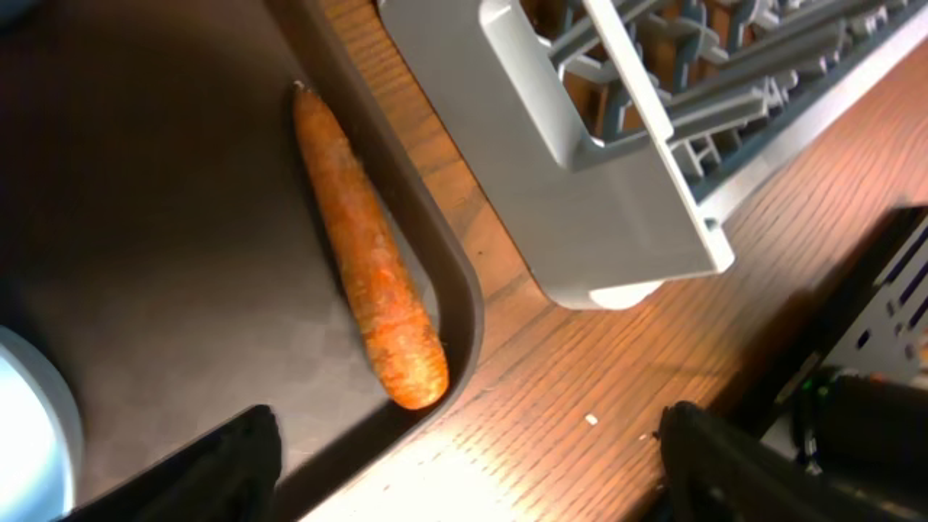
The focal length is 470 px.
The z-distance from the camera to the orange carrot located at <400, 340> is 7 inches.
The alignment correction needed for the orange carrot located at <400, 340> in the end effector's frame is 1 inch left and 1 inch down.
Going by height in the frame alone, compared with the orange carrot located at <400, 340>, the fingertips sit lower.
